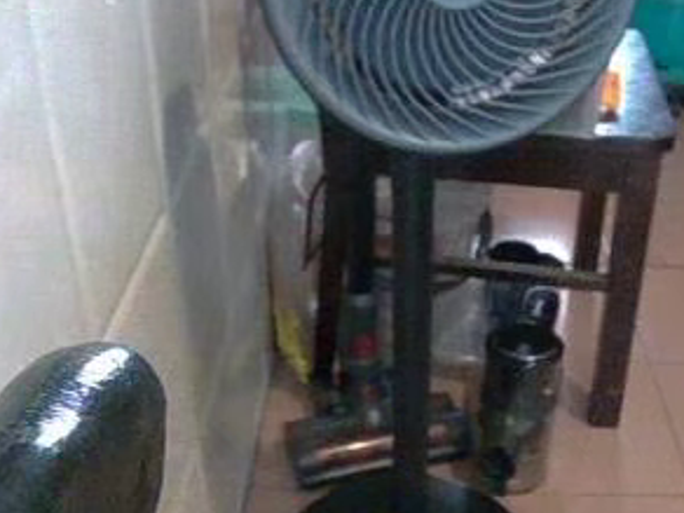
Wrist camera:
Q: what is distance of the point at (336,221) to the camera
No need to be exact.
A: about 108 centimetres
Q: If I'm looking through this camera, how far away is the point at (495,439)? No need to be exact.
A: about 106 centimetres
Q: Please identify which of the point at (221,36) and the point at (373,453) is nearest the camera.
A: the point at (221,36)
Q: Estimate how far the point at (221,36) lies from the point at (565,97) in the physical scene. No need to be exact.
A: about 38 centimetres
Q: The point at (497,411) and the point at (268,394): which one is nearer to the camera?
A: the point at (497,411)
